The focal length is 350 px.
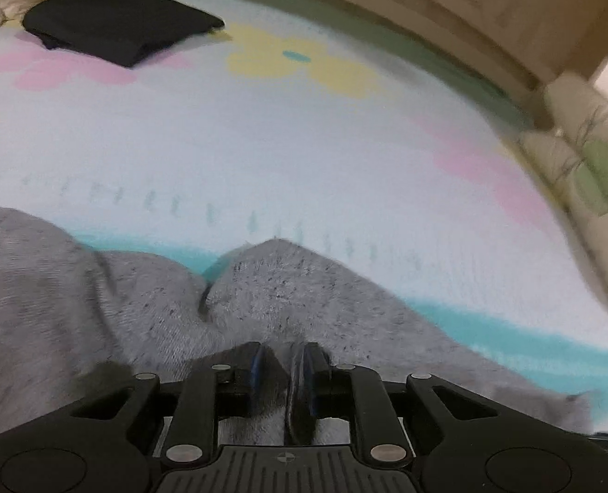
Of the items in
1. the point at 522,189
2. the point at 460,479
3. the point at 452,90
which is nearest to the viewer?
the point at 460,479

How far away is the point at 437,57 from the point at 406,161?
2.611 feet

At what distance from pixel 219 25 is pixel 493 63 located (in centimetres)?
92.2

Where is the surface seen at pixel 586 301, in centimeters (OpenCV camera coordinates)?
(40.7, 6.9, 37.3)

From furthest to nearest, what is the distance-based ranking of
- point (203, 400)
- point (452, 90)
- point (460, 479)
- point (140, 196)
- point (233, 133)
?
1. point (452, 90)
2. point (233, 133)
3. point (140, 196)
4. point (203, 400)
5. point (460, 479)

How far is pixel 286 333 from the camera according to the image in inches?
5.94

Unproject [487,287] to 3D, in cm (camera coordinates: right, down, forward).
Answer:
(16.3, 3.3, 27.8)

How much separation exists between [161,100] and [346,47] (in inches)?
18.00

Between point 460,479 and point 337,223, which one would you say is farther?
point 337,223

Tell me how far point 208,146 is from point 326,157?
0.10m

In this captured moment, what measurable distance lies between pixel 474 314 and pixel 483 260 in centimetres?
7.8

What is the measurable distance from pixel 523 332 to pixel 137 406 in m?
0.31

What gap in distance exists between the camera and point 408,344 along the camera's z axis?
0.550 ft

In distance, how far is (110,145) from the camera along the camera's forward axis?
22.4 cm

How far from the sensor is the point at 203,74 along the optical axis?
33.7 cm

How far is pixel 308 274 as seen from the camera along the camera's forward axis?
0.17m

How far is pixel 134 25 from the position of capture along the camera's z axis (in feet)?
1.14

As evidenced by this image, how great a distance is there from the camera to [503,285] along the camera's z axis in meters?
0.29

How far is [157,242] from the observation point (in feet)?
0.62

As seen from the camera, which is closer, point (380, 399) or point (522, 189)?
point (380, 399)

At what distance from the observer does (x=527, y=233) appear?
395 millimetres

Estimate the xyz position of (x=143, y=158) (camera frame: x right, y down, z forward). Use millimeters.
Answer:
(-115, -66, 227)

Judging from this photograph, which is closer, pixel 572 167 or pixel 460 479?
pixel 460 479
